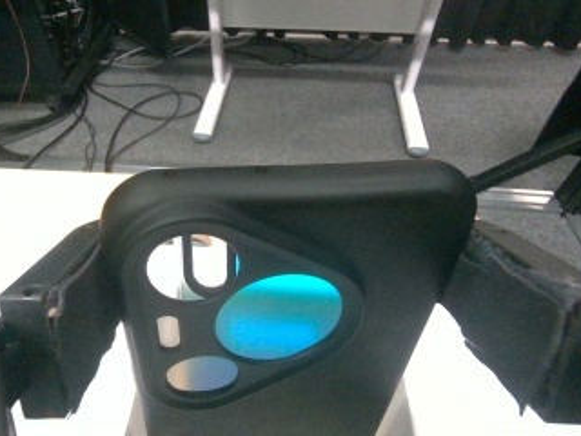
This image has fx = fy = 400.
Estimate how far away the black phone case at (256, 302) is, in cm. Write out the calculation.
Physical size ≈ 7.0 cm
Edge pixels: (124, 307), (440, 296)
Apparent size = √((440 − 124)² + (307 − 296)²) = 316 px
Depth = focal length × physical size ÷ apparent size = 400 × 7.0 ÷ 316 = 8.9 cm
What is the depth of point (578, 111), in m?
1.005
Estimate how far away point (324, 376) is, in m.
0.097
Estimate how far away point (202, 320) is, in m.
0.085
